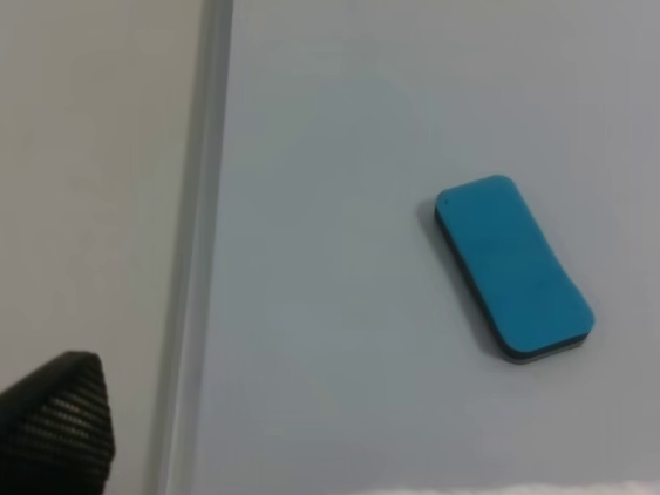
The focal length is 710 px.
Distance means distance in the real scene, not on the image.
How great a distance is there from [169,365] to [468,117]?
22.9 centimetres

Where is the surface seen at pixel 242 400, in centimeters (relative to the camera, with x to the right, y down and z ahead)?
(-4.3, 7.5, 35.3)

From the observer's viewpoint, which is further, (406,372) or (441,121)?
(441,121)

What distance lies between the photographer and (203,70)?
1.555 feet

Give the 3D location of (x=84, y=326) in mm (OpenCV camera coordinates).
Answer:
(-129, 42, 381)

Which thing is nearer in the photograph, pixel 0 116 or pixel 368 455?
pixel 368 455

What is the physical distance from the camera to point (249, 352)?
368 millimetres

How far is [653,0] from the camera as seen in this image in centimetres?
46.9

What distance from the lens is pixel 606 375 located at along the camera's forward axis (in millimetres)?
354

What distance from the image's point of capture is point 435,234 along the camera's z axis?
0.40m

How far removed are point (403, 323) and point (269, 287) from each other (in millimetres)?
76

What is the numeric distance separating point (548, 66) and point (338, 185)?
6.17 inches

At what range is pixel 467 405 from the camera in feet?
1.14

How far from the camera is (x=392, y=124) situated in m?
0.44

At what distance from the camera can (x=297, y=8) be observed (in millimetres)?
484

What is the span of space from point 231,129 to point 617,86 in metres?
0.24

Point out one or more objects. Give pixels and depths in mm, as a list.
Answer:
- eraser (514, 266): 368 mm

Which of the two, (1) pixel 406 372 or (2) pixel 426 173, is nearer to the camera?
(1) pixel 406 372
